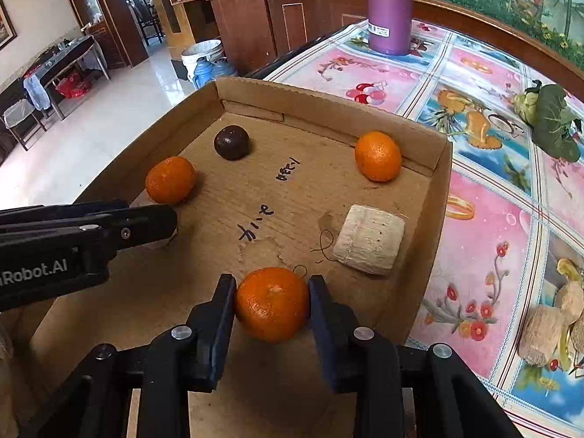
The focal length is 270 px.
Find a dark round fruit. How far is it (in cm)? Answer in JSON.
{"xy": [232, 143], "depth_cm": 18.7}
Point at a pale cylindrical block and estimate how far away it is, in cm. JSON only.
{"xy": [369, 239], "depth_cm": 11.5}
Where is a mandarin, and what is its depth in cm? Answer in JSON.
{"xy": [272, 304], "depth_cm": 10.1}
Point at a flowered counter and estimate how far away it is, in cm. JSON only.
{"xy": [487, 217], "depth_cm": 13.9}
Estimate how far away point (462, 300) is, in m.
0.115
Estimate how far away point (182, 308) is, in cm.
13.6
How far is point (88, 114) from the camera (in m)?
2.181
